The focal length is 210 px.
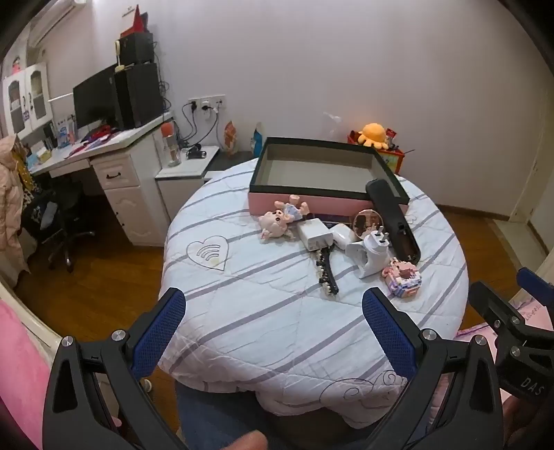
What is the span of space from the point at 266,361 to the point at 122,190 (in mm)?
1155

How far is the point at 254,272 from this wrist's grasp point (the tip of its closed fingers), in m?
0.15

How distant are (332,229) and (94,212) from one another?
87.89 inches

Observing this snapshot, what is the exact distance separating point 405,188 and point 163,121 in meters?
1.32

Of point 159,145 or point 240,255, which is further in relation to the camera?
point 159,145

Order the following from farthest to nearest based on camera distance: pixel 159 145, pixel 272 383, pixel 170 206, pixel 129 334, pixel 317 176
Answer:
pixel 170 206
pixel 159 145
pixel 317 176
pixel 272 383
pixel 129 334

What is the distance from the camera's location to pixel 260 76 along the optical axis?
1.02 meters

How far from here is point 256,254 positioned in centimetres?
30.4

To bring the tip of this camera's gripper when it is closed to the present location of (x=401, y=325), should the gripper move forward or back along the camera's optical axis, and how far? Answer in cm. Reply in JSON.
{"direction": "back", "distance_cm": 6.1}

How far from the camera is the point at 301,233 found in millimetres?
317

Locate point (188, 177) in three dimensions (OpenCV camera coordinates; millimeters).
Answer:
(-450, -274, 1069)

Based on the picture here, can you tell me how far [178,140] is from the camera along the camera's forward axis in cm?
126.7

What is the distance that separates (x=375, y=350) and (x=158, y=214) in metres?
1.27

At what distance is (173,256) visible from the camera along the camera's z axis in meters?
0.30

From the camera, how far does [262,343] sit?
20.8 cm

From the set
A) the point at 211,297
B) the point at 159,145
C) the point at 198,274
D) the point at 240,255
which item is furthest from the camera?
the point at 159,145

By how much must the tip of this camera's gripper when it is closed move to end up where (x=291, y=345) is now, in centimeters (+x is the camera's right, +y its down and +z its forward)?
(2.2, 9.3, 7.6)

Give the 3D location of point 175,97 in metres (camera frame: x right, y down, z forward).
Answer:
(-0.633, -0.854, 1.100)

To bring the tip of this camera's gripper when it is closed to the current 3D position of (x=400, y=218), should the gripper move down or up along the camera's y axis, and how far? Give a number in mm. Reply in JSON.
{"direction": "up", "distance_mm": 49}

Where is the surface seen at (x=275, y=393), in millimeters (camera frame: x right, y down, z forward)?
(3, 182, 183)

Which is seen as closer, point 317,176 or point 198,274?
point 198,274

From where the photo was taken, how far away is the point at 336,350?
7.79 inches

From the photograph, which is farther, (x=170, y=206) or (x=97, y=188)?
(x=97, y=188)

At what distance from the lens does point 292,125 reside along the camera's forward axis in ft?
4.00

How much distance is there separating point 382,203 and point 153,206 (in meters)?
1.17

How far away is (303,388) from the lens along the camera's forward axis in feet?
0.57

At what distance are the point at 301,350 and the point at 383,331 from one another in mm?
149
